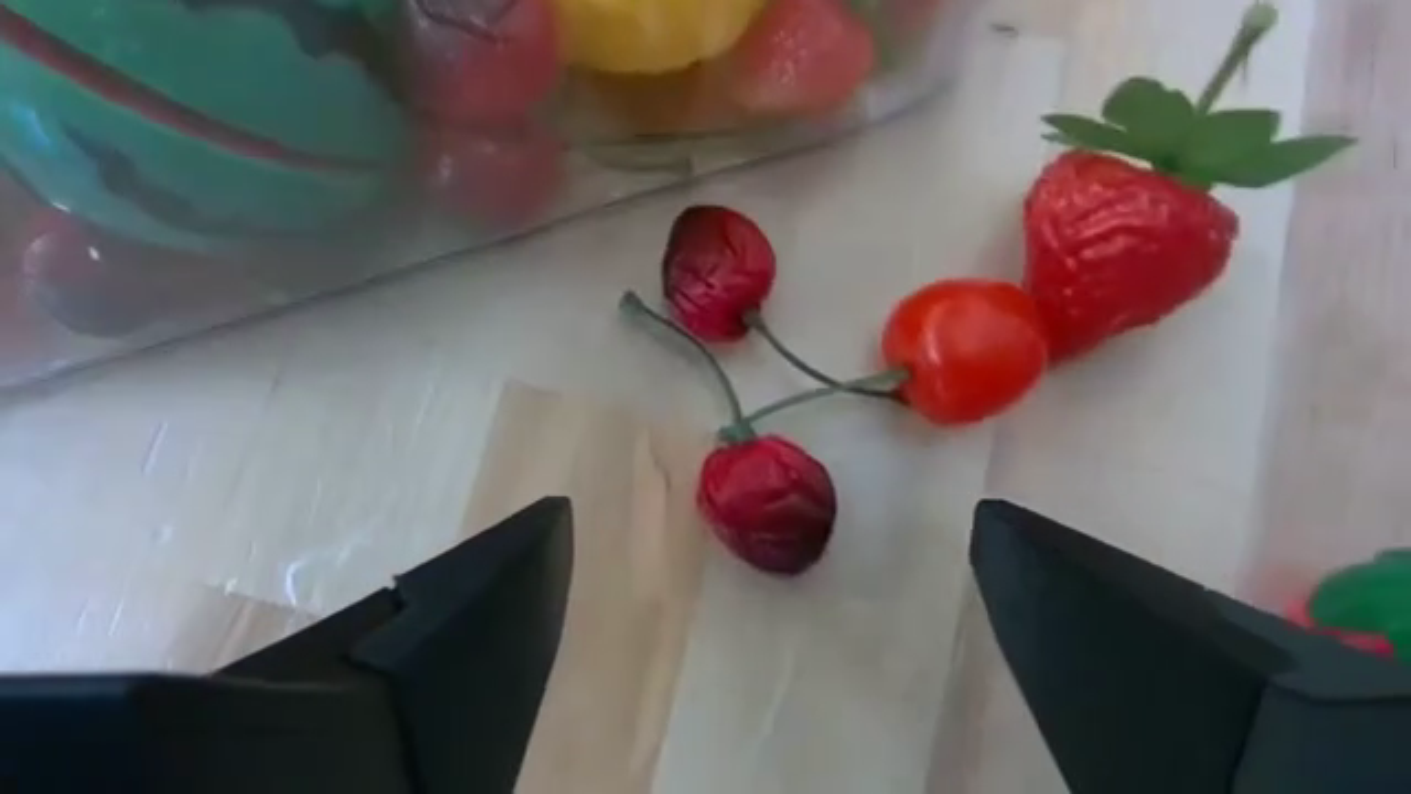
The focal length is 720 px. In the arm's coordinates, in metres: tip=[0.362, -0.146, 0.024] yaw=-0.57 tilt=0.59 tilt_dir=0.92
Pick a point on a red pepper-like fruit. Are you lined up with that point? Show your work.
Red pepper-like fruit: pixel (766, 497)
Going straight down, the gripper lands at: (777, 528)
Gap right in the image ≈ -0.002 m
Gap up in the image ≈ 0.005 m
Image right, in the arm's axes = (cos(yaw), sin(yaw)) = (cos(-0.57), sin(-0.57)) = (0.842, -0.540)
Image up, in the arm's axes = (-sin(yaw), cos(yaw)) = (0.540, 0.842)
Move = gap right × image right + gap up × image up = -0.002 × (0.842, -0.540) + 0.005 × (0.540, 0.842) = (0.001, 0.005) m
Goal = tip + move = (0.362, -0.146) + (0.001, 0.005) = (0.363, -0.141) m
Length of the move = √(0.001² + 0.005²) = 0.005 m
Lined up (within 0.02 m)? 0.005 < 0.02, so yes
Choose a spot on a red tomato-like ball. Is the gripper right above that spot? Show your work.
Red tomato-like ball: pixel (962, 338)
Going straight down, the gripper lands at: (777, 528)
Gap right in the image ≈ 0.028 m
Gap up in the image ≈ 0.029 m
Image right, in the arm's axes = (cos(yaw), sin(yaw)) = (cos(-0.57), sin(-0.57)) = (0.842, -0.540)
Image up, in the arm's axes = (-sin(yaw), cos(yaw)) = (0.540, 0.842)
Move = gap right × image right + gap up × image up = 0.028 × (0.842, -0.540) + 0.029 × (0.540, 0.842) = (0.039, 0.009) m
Goal = tip + move = (0.362, -0.146) + (0.039, 0.009) = (0.401, -0.137) m
Length of the move = √(0.039² + 0.009²) = 0.040 m
Lined up (within 0.02 m)? 0.040 ≥ 0.02, so no
